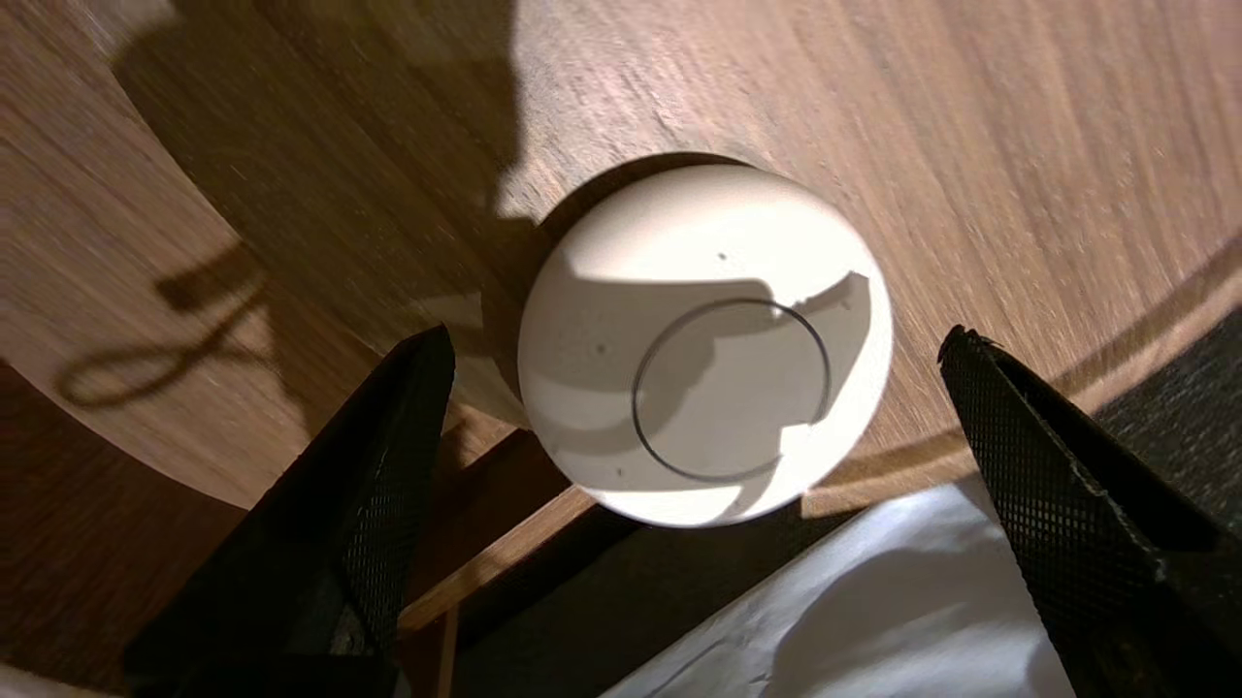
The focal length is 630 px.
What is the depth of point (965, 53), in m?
0.18
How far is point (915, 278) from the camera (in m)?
0.20
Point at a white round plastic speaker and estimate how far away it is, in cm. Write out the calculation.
Position in the image: (704, 345)
Endpoints: (593, 495), (817, 196)
Size in the image = √((817 − 593)² + (495 − 196)²) = 374 px
Actual size ≈ 10.4 cm
Distance from the camera = focal length × actual size ÷ size in the image = 630 × 10.4 ÷ 374 = 17.5 cm
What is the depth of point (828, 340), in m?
0.17
